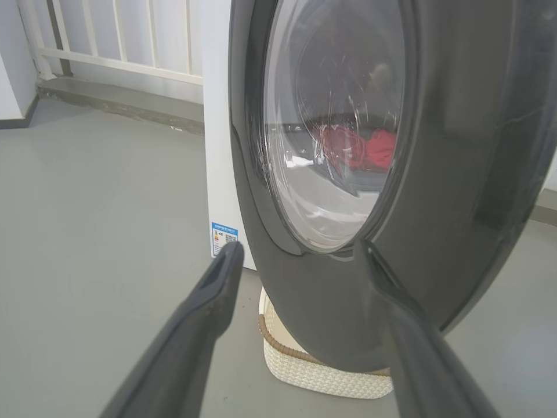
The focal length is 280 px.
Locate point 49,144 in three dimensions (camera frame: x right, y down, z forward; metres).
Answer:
(-0.961, -0.269, 1.240)

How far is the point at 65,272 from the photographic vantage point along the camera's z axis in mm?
691

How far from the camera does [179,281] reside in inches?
27.69

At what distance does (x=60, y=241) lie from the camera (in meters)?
0.78

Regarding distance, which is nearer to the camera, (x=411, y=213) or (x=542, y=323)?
(x=411, y=213)

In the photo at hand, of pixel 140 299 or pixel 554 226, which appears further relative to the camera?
pixel 554 226

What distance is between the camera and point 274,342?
432mm

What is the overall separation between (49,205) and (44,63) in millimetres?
1180

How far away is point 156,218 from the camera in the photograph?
89.4 cm

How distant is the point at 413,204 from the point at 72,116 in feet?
6.09

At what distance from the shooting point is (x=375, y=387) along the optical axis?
445 millimetres

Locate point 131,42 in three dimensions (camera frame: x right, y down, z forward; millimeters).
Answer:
(-695, -791, 1403)

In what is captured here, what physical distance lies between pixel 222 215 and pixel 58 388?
0.43m

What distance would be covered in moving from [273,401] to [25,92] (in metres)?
1.76

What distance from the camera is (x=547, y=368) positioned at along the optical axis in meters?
0.58

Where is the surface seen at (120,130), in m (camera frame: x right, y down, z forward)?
(-0.765, -0.382, 1.444)

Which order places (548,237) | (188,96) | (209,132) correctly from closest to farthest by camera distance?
1. (209,132)
2. (548,237)
3. (188,96)

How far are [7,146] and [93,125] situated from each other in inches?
14.27

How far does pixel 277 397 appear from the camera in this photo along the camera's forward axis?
49.9 cm

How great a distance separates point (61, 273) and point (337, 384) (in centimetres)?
67.1

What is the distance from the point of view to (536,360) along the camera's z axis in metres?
0.59

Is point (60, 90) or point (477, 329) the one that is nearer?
point (477, 329)

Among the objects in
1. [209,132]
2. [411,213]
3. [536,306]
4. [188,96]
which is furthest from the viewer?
[188,96]
